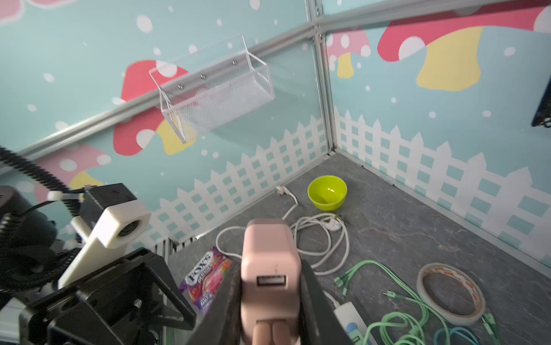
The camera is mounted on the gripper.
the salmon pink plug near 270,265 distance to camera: 8 centimetres
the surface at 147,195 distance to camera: 60 centimetres
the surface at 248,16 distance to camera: 52 centimetres
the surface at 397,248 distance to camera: 45 centimetres
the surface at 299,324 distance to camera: 8 centimetres
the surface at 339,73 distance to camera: 62 centimetres
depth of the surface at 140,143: 53 centimetres
